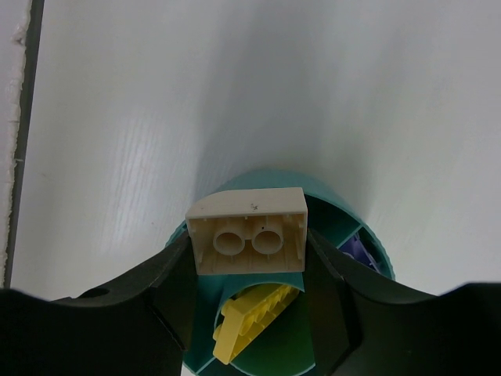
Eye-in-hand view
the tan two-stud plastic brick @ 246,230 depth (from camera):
12.2 cm
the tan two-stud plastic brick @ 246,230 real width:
4.5 cm
